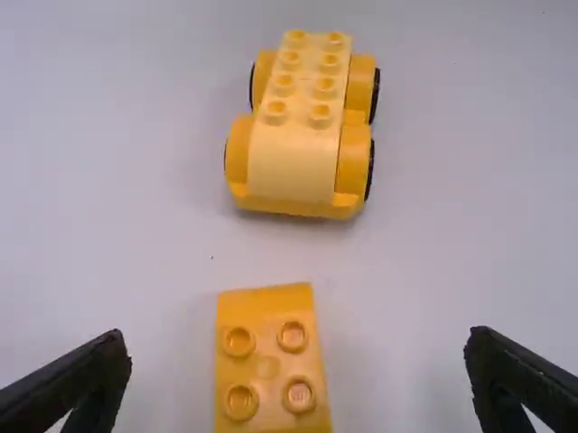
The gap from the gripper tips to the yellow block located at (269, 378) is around 15 millimetres.
